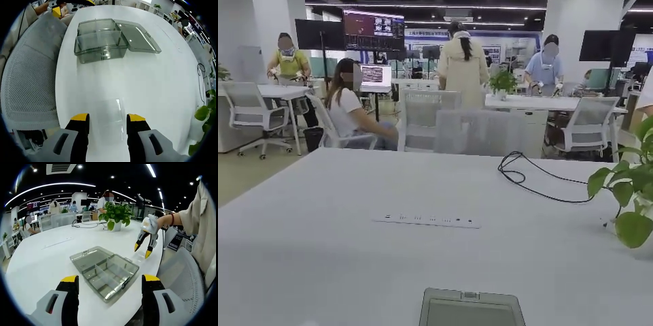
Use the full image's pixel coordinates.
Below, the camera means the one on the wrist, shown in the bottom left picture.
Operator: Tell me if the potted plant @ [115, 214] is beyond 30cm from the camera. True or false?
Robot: true
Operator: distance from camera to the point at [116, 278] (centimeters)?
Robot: 23.2cm
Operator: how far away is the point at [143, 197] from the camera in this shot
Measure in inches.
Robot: 163.4in
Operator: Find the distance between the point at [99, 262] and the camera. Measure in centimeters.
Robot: 24.7cm
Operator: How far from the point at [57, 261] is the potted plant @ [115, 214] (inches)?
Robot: 24.1in
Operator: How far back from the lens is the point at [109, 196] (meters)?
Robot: 1.268m
